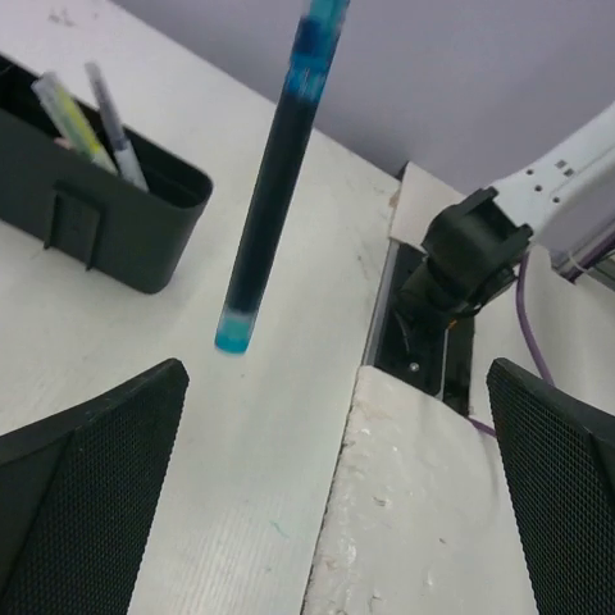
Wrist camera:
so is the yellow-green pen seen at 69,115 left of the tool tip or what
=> yes
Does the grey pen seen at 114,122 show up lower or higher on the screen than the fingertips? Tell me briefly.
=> The grey pen seen at 114,122 is higher in the frame.
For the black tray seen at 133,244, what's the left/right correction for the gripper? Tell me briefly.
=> Probably 15 cm to the left.
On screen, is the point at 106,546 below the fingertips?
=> Yes.
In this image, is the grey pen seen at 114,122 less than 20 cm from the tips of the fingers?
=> no
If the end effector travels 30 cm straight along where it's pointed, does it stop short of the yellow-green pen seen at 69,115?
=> no
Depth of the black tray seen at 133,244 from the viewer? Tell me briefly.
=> Roughly 35 cm from the viewpoint.
